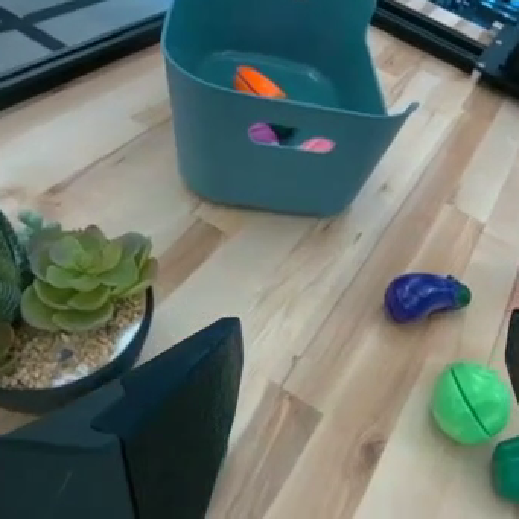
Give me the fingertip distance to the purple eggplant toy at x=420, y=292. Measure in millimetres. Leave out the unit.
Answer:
262
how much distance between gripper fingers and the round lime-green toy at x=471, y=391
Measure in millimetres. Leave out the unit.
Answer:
220
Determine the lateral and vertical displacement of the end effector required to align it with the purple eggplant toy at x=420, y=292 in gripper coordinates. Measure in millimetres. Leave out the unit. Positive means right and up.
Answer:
(59, -98)
